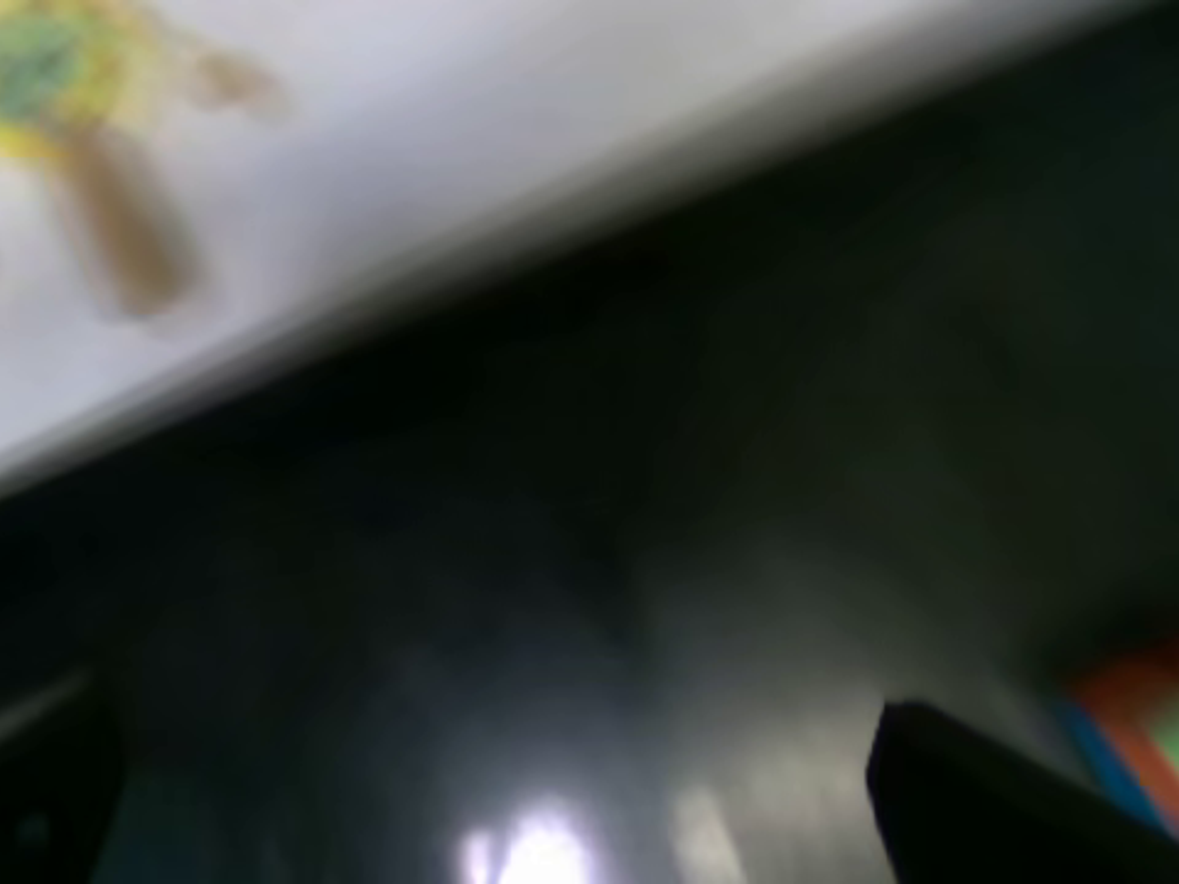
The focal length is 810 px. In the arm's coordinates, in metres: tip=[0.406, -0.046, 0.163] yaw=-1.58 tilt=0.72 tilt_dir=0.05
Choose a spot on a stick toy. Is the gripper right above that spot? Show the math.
Stick toy: at (57, 111)
Going straight down, the gripper lands at: (576, 606)
Error right in the image ≈ -0.116 m
Error up in the image ≈ 0.117 m
Image right, in the arm's axes = (cos(yaw), sin(yaw)) = (cos(-1.58), sin(-1.58)) = (-0.009, -1.000)
Image up, in the arm's axes = (-sin(yaw), cos(yaw)) = (1.000, -0.009)
Move = error right × image right + error up × image up = -0.116 × (-0.009, -1.000) + 0.117 × (1.000, -0.009) = (0.118, 0.115) m
Target = tip + move = (0.406, -0.046) + (0.118, 0.115) = (0.524, 0.069) m
Length of the move = √(0.118² + 0.115²) = 0.165 m
Lined up (within 0.02 m)? 0.165 ≥ 0.02, so no
